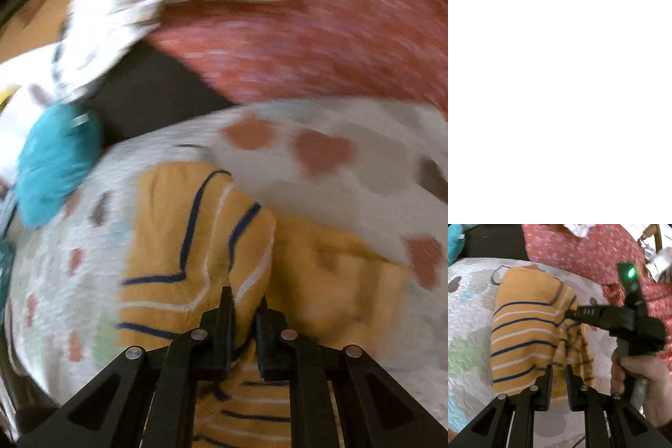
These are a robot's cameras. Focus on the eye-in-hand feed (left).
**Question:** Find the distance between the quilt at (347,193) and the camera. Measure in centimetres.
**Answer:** Depth: 20.6 cm.

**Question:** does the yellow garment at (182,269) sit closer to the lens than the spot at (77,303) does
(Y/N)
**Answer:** Y

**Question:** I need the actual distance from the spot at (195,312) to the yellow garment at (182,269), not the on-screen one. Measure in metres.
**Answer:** Around 0.029 m.

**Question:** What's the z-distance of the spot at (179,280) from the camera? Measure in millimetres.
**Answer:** The spot at (179,280) sits about 133 mm away.

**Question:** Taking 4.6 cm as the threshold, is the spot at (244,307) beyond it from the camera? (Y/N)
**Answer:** Y

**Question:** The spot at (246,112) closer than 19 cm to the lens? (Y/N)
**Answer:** N

